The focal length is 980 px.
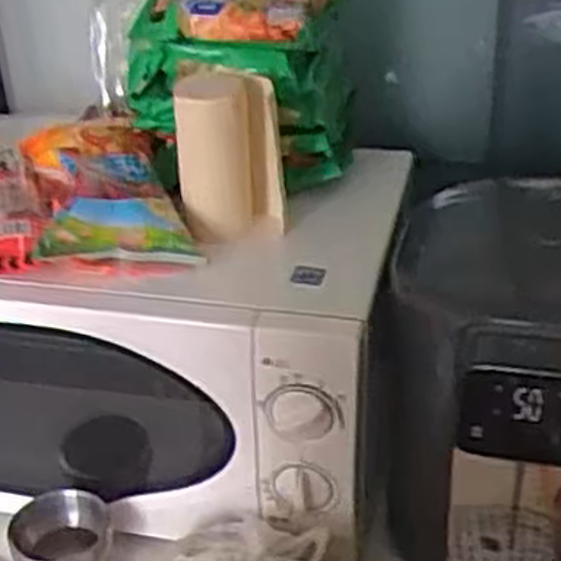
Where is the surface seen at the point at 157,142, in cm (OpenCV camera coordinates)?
(-11.9, -13.2, 94.7)

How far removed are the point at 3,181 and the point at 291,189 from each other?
25.6cm

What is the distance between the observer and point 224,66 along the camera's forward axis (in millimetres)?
841

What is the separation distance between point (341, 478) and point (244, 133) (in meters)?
0.288

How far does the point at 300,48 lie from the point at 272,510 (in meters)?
0.378

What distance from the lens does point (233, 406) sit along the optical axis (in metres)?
0.767

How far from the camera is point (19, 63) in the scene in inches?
47.11

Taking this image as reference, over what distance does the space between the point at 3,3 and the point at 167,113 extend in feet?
1.579

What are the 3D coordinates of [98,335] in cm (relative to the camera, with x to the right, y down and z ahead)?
(-14.2, 4.3, 75.9)

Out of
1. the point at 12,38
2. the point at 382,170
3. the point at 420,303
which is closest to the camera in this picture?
the point at 420,303

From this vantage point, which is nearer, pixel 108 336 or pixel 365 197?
pixel 108 336

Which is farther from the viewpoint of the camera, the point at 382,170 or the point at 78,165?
the point at 382,170

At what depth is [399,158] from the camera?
3.085ft

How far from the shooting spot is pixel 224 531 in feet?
2.644

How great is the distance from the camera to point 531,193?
83.4cm

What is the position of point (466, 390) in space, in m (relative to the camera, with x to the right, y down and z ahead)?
(0.122, 0.073, 0.651)

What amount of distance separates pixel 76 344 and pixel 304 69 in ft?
0.965

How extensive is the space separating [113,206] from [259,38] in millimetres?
183

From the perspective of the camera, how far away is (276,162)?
0.840 meters

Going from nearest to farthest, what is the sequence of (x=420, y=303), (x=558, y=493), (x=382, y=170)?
(x=420, y=303), (x=558, y=493), (x=382, y=170)

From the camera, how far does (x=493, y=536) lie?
863 millimetres

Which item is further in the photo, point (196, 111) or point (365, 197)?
point (365, 197)

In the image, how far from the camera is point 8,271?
0.805 m
